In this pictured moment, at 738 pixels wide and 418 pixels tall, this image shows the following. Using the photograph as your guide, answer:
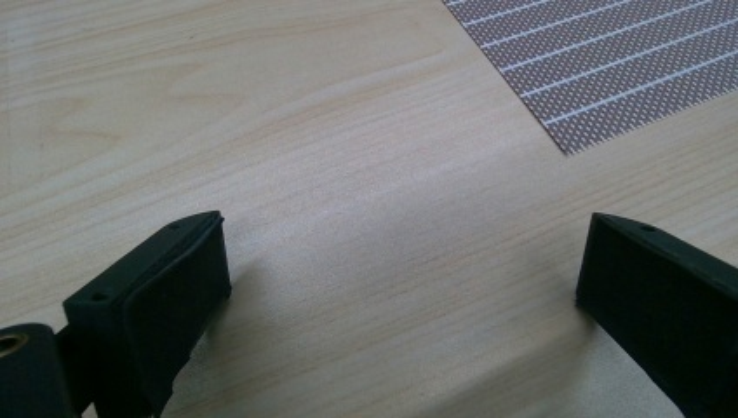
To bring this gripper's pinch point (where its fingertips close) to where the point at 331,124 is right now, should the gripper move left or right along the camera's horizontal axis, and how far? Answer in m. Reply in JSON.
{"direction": "left", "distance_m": 0.022}

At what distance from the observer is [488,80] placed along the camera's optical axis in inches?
5.17

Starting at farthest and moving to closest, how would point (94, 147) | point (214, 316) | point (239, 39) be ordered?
point (239, 39), point (94, 147), point (214, 316)

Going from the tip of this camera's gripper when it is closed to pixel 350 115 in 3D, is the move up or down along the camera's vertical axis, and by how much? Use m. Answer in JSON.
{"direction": "up", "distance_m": 0.038}

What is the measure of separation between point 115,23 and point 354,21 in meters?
0.09

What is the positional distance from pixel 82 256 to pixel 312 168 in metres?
0.07

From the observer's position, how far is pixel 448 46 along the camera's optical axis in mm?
139

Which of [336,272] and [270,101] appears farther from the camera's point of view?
[270,101]

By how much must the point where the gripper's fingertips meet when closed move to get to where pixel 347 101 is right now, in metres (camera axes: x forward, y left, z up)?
(0.014, 0.017, 0.044)

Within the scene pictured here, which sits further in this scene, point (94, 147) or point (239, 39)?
point (239, 39)

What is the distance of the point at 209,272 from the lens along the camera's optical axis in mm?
79

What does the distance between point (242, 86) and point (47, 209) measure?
7.0cm

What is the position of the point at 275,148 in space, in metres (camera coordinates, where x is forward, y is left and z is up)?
(0.119, 0.029, 0.019)

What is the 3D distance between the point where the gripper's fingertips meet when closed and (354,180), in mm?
21

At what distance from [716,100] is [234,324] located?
16.8 centimetres

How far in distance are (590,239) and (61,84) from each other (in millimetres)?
174

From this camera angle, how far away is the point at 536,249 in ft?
0.34

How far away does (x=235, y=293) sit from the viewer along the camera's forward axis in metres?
0.10

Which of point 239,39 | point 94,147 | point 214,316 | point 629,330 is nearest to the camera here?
point 629,330

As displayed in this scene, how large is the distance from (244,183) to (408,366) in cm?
6.9

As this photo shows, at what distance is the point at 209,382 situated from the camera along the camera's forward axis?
0.294 ft

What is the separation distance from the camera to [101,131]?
12.4 cm

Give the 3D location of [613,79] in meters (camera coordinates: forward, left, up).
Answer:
(0.131, -0.085, 0.045)

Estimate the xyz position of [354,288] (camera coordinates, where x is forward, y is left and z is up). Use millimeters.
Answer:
(99, 4, -21)

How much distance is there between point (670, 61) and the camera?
13.4 cm

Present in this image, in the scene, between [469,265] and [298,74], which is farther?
[298,74]

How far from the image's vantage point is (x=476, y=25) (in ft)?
0.47
